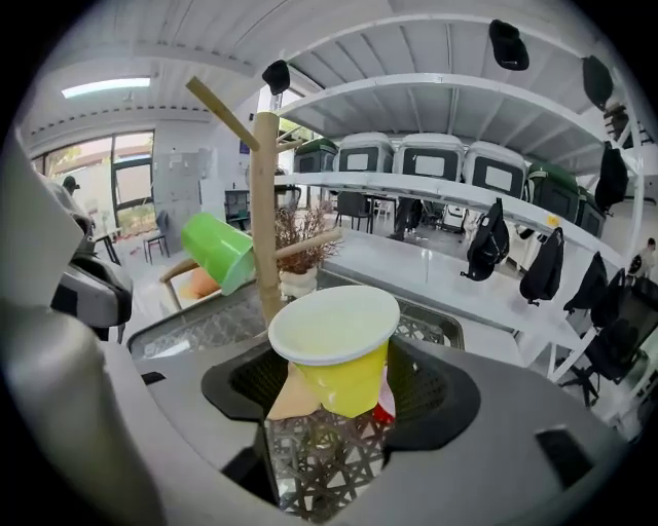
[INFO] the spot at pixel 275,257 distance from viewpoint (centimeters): 13.9
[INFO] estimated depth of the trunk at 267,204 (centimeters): 11.8
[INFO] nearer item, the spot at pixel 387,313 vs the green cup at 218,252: spot at pixel 387,313
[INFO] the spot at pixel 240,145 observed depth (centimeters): 297.9
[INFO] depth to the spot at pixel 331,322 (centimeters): 8.6
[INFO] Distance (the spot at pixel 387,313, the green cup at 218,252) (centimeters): 14.9
